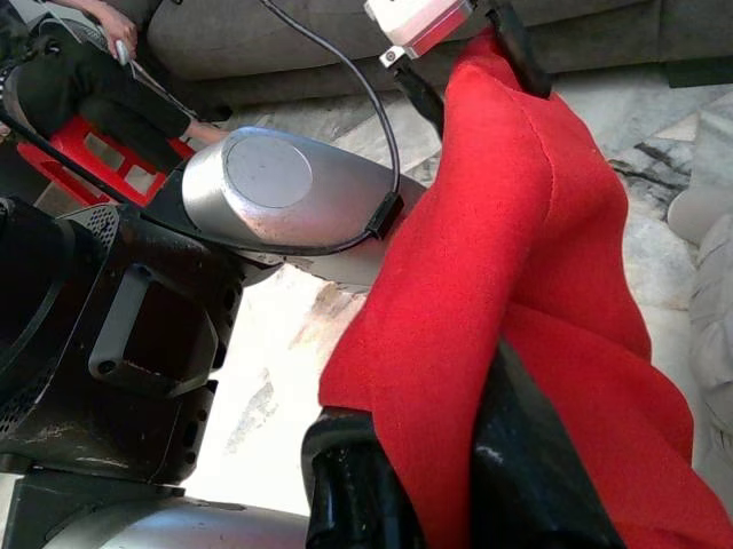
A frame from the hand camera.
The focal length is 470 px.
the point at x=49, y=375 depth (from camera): 17.5 cm
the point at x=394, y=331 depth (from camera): 6.3 cm
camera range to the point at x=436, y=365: 5.9 cm
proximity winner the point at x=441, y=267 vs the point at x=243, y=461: The point at x=441, y=267
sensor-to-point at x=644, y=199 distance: 85.5 cm
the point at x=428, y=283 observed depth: 6.7 cm
